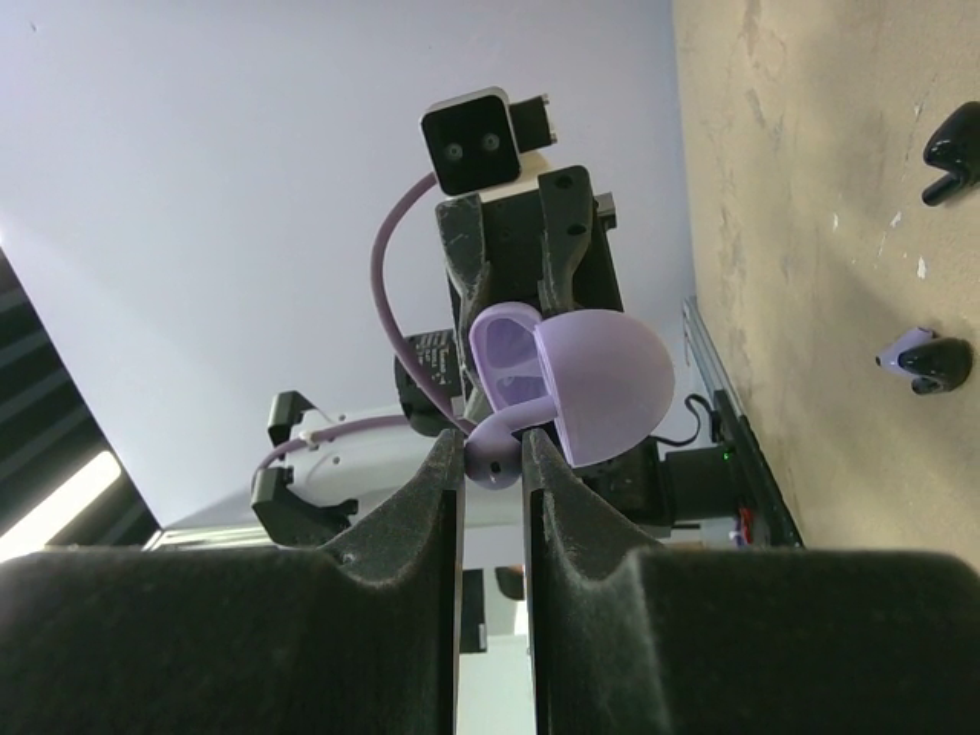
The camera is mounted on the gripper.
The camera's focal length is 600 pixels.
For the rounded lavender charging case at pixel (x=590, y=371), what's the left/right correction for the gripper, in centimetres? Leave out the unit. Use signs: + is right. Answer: 2.3
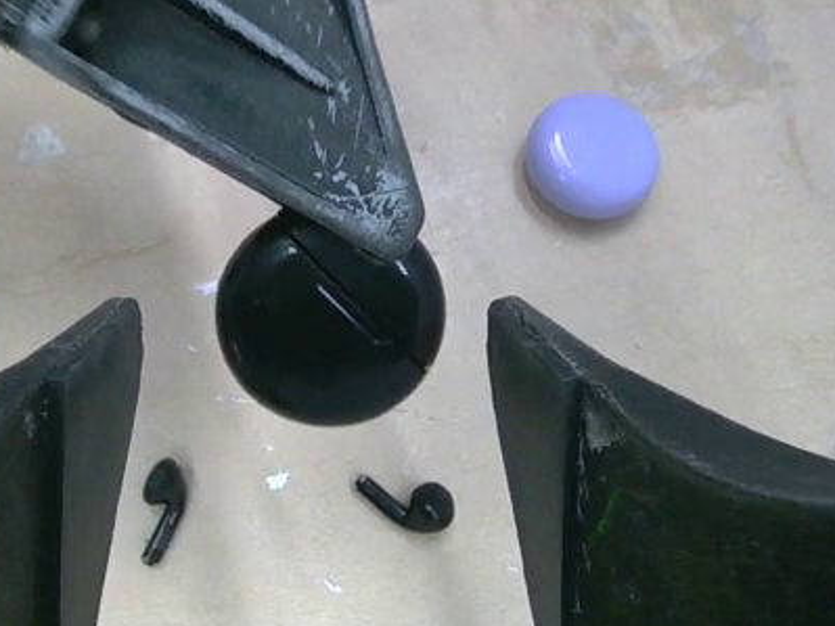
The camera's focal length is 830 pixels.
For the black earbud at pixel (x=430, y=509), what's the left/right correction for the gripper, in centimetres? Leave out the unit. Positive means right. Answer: 3.6
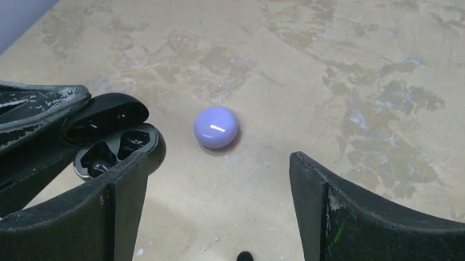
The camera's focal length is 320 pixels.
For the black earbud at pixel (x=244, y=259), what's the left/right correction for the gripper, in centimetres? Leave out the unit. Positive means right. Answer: 2.3
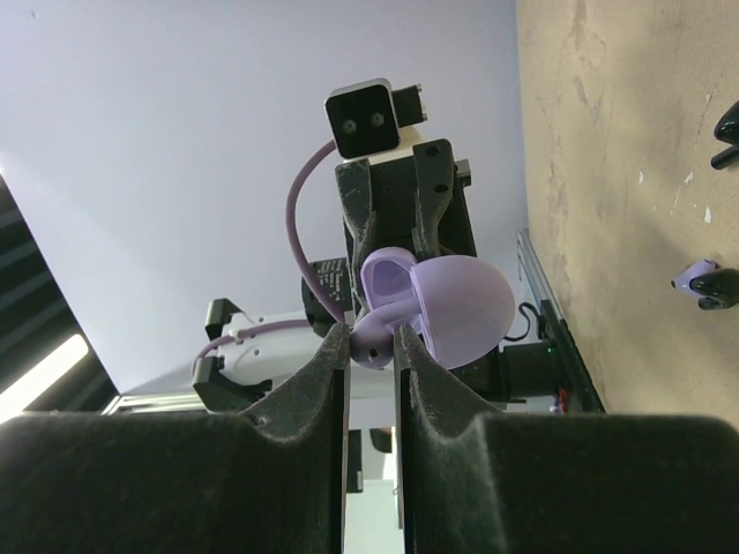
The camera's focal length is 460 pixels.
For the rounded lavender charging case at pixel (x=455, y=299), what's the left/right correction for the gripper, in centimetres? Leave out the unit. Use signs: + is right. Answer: 2.6
